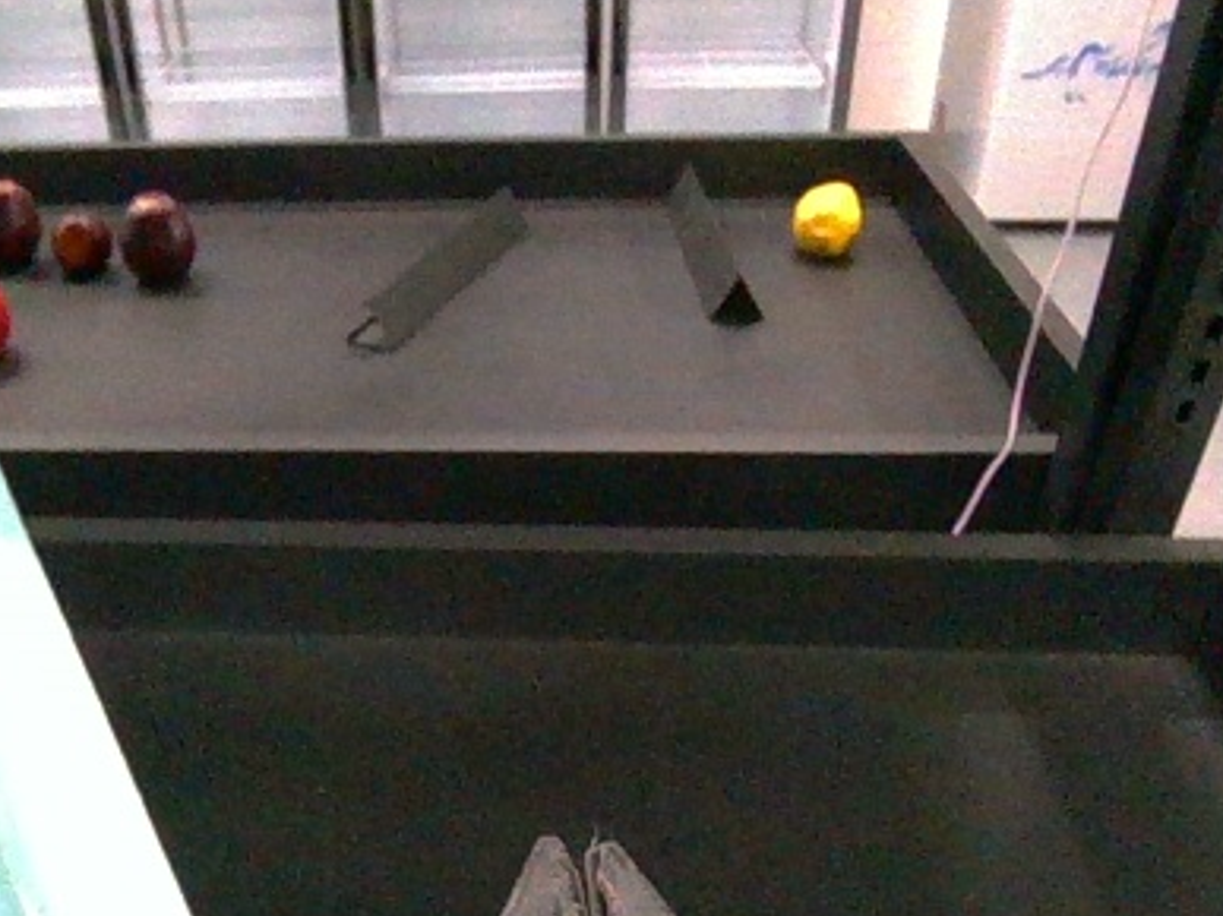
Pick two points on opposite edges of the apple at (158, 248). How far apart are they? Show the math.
Real size ≈ 8.9 cm
Edge pixels: (158, 194), (158, 285)
Size in the image = 285 - 194 = 91 px
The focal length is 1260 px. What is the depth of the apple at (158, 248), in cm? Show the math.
Depth = focal length × real size / size in the image = 1260 × 8.9 / 91 = 123.2 cm
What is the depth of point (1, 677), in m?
0.199
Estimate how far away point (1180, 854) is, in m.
0.640
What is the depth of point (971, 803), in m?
0.674
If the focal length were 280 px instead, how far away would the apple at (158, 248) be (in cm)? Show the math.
Depth = focal length × real size / size in the image = 280 × 8.9 / 91 = 27.4 cm
